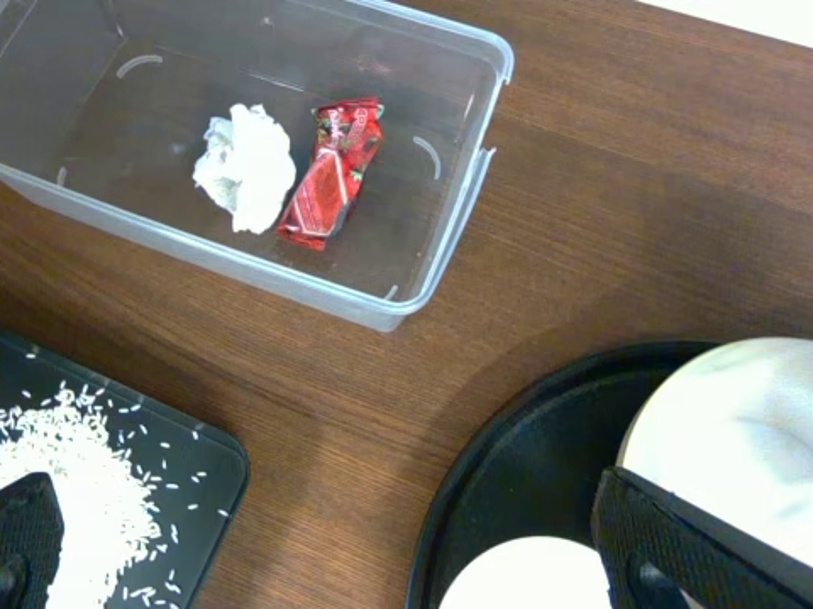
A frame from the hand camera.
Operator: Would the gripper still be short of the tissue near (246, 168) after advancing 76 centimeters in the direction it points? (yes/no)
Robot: No.
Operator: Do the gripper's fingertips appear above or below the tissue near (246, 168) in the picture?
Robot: Below.
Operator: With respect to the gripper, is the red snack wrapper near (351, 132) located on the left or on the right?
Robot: right
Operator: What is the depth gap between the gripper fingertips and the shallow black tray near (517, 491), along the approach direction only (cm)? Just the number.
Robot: 18.8
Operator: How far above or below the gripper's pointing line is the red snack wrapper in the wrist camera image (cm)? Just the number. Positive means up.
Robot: 1.1
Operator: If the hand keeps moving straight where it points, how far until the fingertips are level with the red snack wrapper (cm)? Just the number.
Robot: 33.5
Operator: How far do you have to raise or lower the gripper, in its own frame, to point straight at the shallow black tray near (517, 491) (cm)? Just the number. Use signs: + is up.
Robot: -18.4
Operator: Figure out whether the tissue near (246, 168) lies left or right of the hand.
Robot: left
